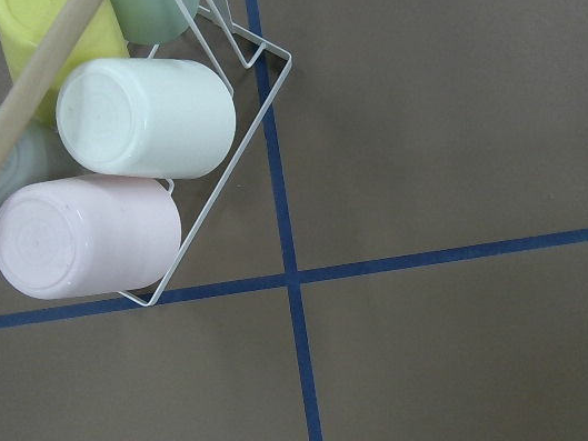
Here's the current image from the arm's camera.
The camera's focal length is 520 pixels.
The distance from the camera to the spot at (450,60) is 41.9 cm.
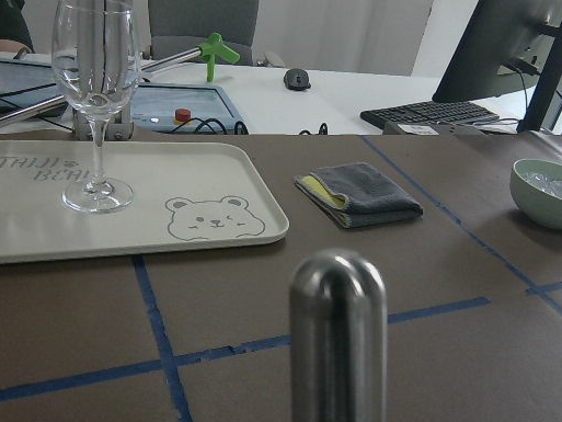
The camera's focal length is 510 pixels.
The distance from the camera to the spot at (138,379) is 36.0 cm.
